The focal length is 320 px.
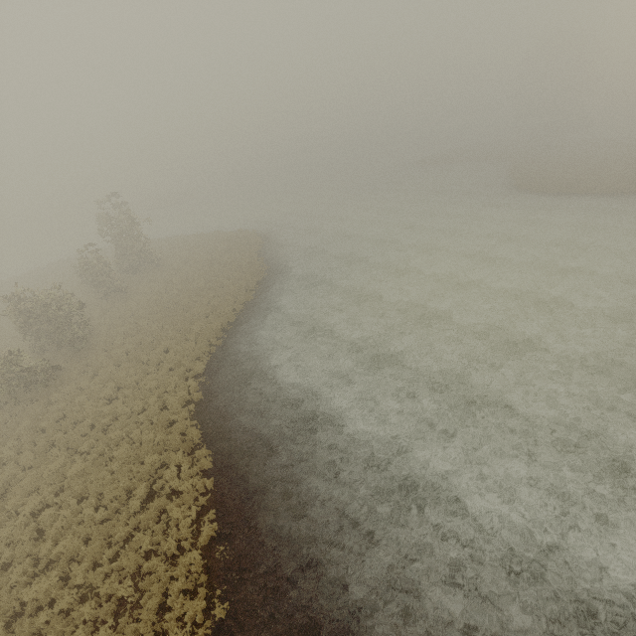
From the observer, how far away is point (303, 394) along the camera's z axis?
16.0 metres

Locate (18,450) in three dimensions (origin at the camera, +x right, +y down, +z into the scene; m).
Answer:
(-14.36, 6.36, 15.24)

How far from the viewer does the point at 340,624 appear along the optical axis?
8.55 m

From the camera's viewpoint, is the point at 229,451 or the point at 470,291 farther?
the point at 470,291

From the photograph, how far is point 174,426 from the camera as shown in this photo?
47.8 feet

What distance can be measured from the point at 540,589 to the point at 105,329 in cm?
2747

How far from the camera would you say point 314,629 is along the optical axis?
336 inches

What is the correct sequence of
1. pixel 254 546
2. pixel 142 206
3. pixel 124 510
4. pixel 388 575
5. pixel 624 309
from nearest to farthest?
pixel 388 575
pixel 254 546
pixel 124 510
pixel 624 309
pixel 142 206

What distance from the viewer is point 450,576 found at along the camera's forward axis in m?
9.13

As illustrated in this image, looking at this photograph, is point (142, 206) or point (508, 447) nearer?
point (508, 447)

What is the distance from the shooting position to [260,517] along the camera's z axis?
1116 centimetres

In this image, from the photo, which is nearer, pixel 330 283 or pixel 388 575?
pixel 388 575

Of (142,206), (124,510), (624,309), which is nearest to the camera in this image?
(124,510)

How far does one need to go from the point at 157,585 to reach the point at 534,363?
17.8 meters

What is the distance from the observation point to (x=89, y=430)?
15680 mm

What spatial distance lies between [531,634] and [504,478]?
4.22m

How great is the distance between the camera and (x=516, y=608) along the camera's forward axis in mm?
8398
